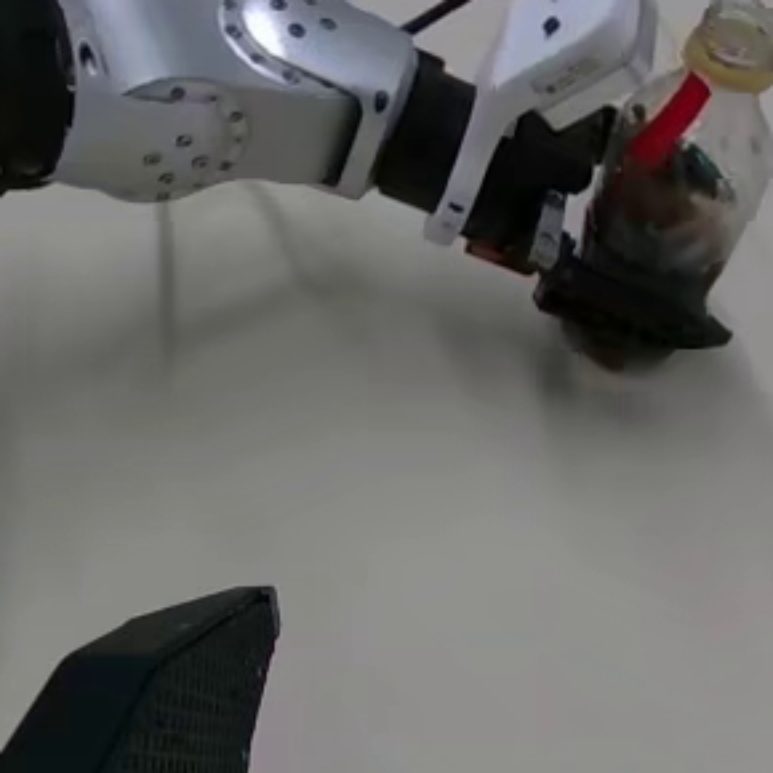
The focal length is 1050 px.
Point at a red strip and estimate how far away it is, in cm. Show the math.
Location: (673, 121)
Opposite edges: (639, 160), (704, 83)
Span in pixels = √((704 − 639)² + (160 − 83)²) = 101 px
Actual span ≈ 3.2 cm
Depth = focal length × actual span / span in pixels = 1050 × 3.2 / 101 = 33.3 cm
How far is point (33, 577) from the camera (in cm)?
34.1
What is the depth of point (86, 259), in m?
0.43
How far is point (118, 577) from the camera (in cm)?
34.6
